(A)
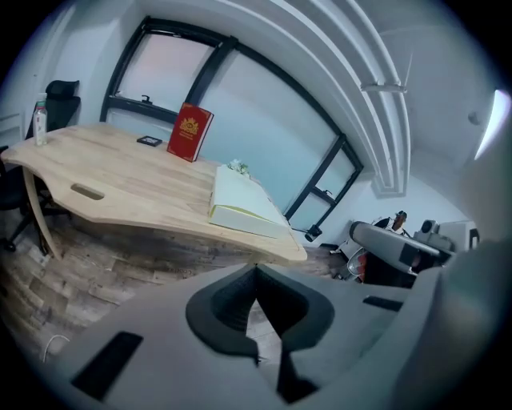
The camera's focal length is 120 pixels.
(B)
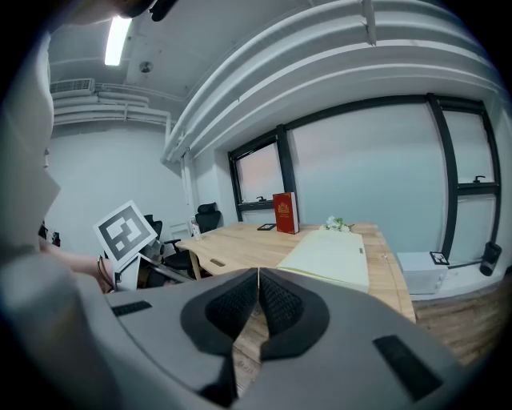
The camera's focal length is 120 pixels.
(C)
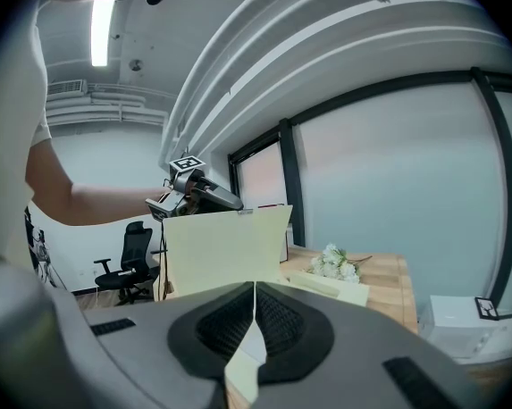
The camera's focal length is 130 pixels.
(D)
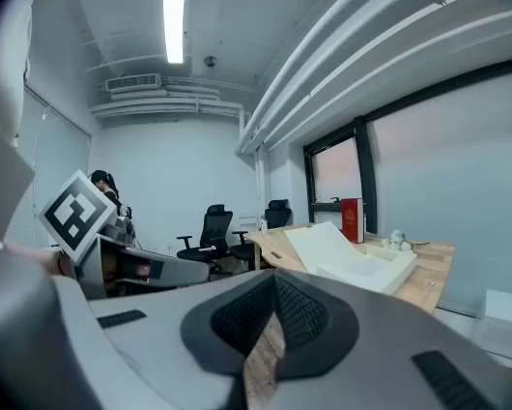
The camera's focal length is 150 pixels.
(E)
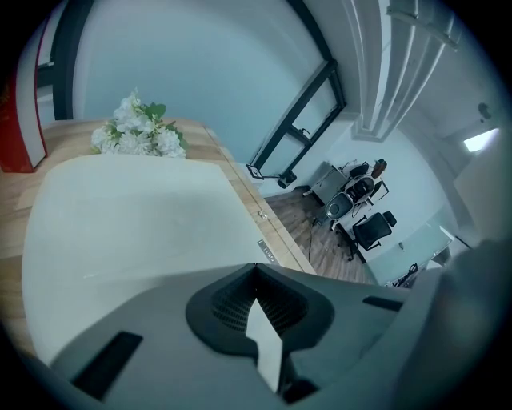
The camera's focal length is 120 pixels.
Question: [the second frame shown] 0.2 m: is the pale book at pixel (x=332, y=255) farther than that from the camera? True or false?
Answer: true

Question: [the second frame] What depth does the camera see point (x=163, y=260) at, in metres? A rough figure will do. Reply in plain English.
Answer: Estimated at 1.3 m.

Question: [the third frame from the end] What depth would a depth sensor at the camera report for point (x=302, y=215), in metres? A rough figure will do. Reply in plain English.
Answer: 1.1 m or so.

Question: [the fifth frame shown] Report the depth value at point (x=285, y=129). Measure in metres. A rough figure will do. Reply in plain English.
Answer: The depth is 1.2 m.

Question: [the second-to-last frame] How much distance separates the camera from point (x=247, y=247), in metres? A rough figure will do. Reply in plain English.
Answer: Close to 1.8 m.

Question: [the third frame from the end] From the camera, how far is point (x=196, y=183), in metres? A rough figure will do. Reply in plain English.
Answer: 0.3 m, roughly.

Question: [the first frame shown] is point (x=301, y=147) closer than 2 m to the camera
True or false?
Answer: true

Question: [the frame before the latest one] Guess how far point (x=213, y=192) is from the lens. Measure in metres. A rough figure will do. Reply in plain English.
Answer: 2.6 m.

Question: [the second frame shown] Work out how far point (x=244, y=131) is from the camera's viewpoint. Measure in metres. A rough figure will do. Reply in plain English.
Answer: 1.2 m or so.

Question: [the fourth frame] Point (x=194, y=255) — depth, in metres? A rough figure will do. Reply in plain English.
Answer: That's 1.7 m.

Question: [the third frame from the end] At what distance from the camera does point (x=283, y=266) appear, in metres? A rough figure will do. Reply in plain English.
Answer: Roughly 0.5 m from the viewpoint.

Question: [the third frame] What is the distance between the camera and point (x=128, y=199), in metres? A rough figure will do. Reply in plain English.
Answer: Somewhere near 0.2 m.

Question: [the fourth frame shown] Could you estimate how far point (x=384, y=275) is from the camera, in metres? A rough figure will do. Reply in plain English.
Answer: Point (x=384, y=275) sits about 0.3 m away.

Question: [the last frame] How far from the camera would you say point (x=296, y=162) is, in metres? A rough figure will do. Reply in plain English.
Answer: I'd say 2.0 m.

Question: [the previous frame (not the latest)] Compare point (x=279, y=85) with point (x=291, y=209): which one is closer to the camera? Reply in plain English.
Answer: Point (x=279, y=85) is in front.

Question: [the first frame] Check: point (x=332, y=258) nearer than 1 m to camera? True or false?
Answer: false

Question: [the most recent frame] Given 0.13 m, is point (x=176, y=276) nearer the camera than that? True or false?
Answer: true

